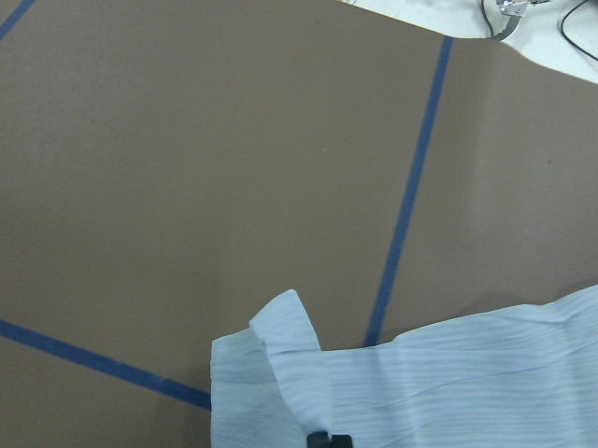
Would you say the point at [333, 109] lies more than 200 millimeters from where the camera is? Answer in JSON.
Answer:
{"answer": true}
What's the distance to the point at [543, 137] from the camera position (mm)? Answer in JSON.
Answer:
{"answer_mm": 409}
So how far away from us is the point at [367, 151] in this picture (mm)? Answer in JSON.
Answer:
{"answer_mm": 381}
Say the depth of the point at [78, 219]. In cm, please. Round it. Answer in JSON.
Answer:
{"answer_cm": 33}
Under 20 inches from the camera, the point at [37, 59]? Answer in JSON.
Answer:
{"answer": true}
